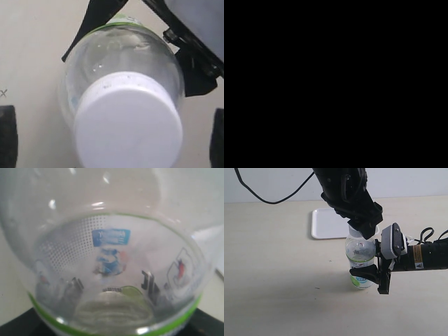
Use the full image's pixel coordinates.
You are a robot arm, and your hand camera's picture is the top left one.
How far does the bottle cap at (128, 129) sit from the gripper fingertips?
About 0.6 in.

